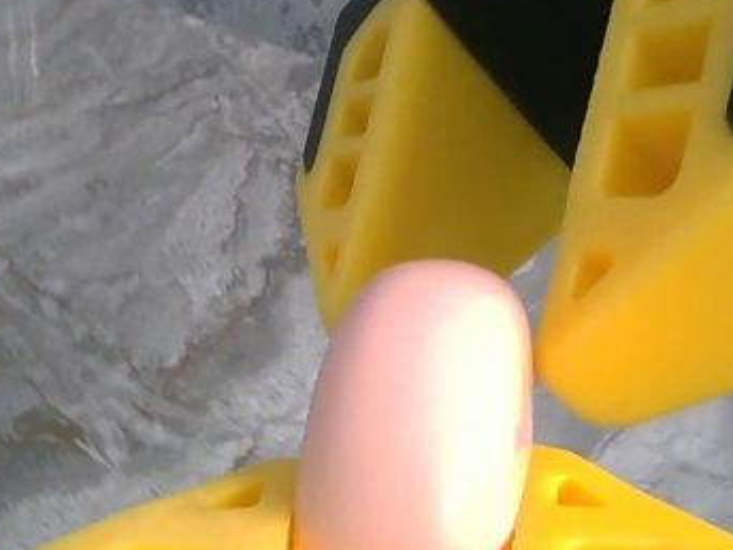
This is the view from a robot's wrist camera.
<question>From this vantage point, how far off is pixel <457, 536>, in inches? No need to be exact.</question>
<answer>3 inches.</answer>
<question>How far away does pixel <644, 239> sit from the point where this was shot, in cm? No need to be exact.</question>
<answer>9 centimeters.</answer>
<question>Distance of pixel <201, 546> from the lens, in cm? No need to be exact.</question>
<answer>7 centimeters.</answer>
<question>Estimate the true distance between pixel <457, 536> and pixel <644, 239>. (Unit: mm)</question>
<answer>38 millimeters.</answer>
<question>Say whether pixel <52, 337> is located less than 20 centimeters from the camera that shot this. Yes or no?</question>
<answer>No.</answer>
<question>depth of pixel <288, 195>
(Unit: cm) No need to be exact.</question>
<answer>54 centimeters.</answer>
